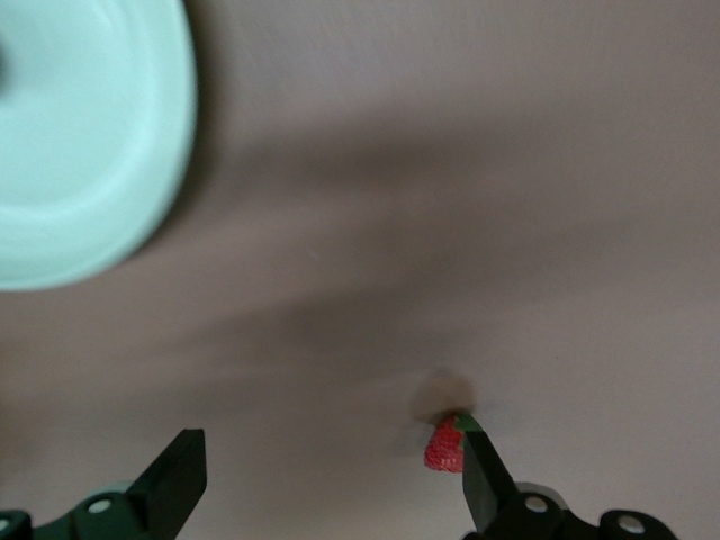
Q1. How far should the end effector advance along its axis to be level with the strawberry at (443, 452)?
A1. Close to 86 millimetres.

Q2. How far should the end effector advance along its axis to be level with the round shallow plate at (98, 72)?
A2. Close to 25 millimetres.

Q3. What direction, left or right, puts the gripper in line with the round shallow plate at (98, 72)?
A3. For the round shallow plate at (98, 72), it's left.

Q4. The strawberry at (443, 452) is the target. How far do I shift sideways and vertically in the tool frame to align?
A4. To line the gripper up with the strawberry at (443, 452) in its own frame, it should move 57 millimetres to the right and 49 millimetres down.

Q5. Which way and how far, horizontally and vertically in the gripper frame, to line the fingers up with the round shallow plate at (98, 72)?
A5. Move the gripper 98 millimetres to the left and 144 millimetres up.

